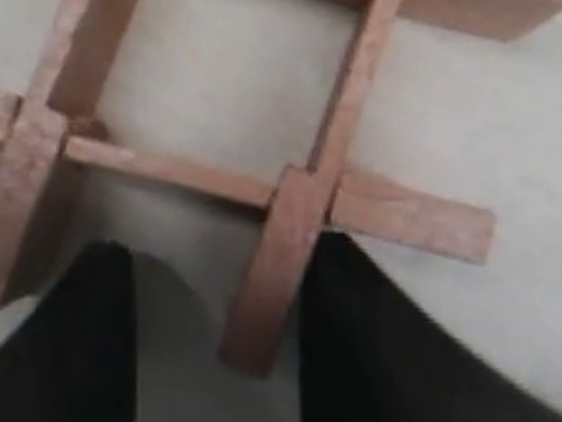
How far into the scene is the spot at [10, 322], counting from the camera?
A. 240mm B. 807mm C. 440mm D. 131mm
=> D
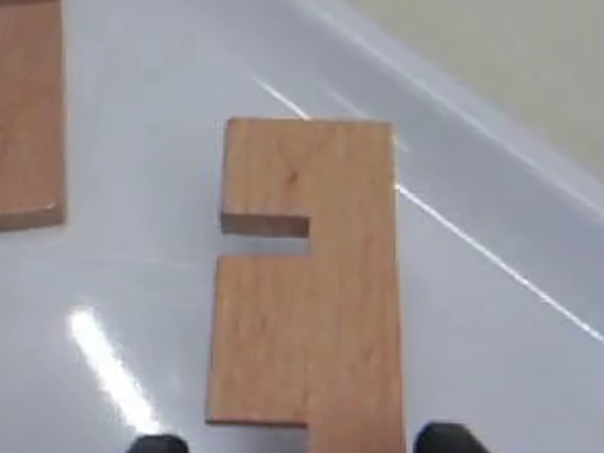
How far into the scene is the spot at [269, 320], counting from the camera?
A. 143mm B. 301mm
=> A
